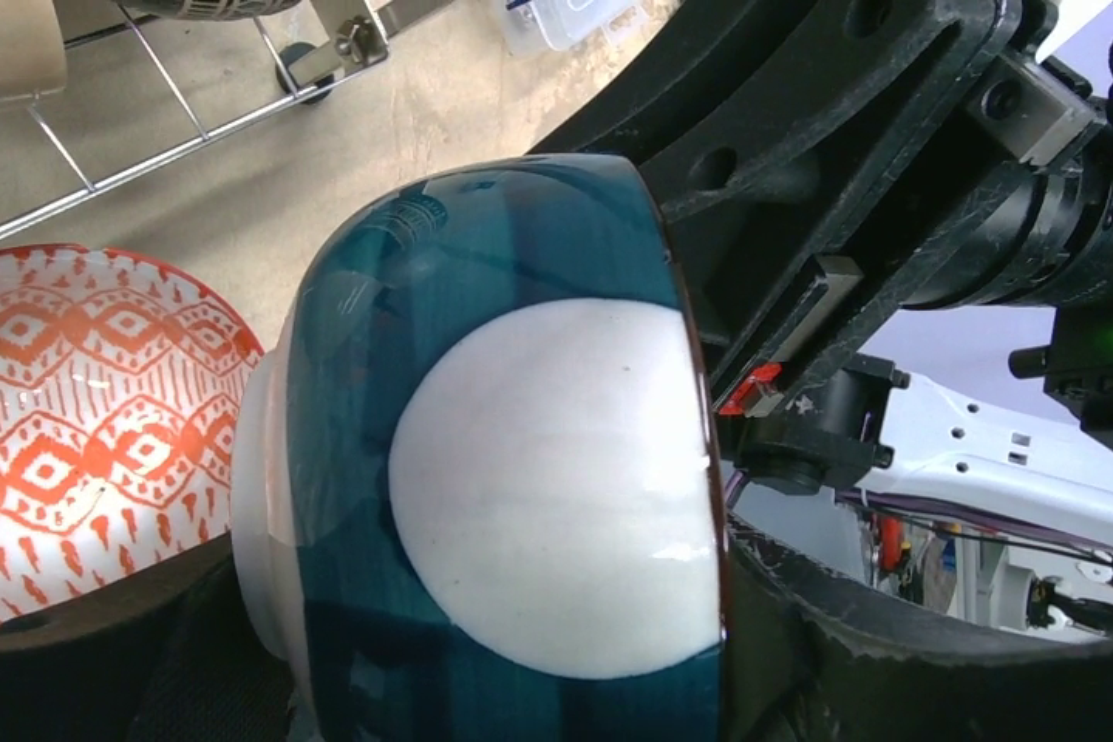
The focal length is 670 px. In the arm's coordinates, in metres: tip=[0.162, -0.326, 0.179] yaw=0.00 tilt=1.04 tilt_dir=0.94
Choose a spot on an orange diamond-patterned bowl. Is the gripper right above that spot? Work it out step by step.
Orange diamond-patterned bowl: at (25, 449)
Where the gripper would land: (243, 426)
Error right in the image ≈ -0.063 m
Error up in the image ≈ -0.004 m
Image right, in the arm's axes = (cos(yaw), sin(yaw)) = (cos(0.00), sin(0.00)) = (1.000, 0.000)
Image up, in the arm's axes = (-sin(yaw), cos(yaw)) = (0.000, 1.000)
Move = error right × image right + error up × image up = -0.063 × (1.000, 0.000) + (-0.004) × (0.000, 1.000) = (-0.063, -0.004) m
Goal = tip + move = (0.162, -0.326) + (-0.063, -0.004) = (0.099, -0.330) m
Length of the move = √((-0.063)² + (-0.004)²) = 0.063 m
Lined up (within 0.02 m)? 0.063 ≥ 0.02, so no
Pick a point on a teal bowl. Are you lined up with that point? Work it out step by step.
Teal bowl: at (551, 510)
Where the gripper would land: (243, 426)
Error right in the image ≈ -0.047 m, ignoring height (the point only appears right of the landing spot because of the viewpoint)
Error up in the image ≈ 0.015 m, ignoring height (the point only appears below the landing spot because of the viewpoint)
Image right, in the arm's axes = (cos(yaw), sin(yaw)) = (cos(0.00), sin(0.00)) = (1.000, 0.000)
Image up, in the arm's axes = (-sin(yaw), cos(yaw)) = (0.000, 1.000)
Move = error right × image right + error up × image up = -0.047 × (1.000, 0.000) + 0.015 × (0.000, 1.000) = (-0.047, 0.015) m
Goal = tip + move = (0.162, -0.326) + (-0.047, 0.015) = (0.115, -0.311) m
Length of the move = √((-0.047)² + 0.015²) = 0.049 m
Lined up (within 0.02 m)? 0.049 ≥ 0.02, so no
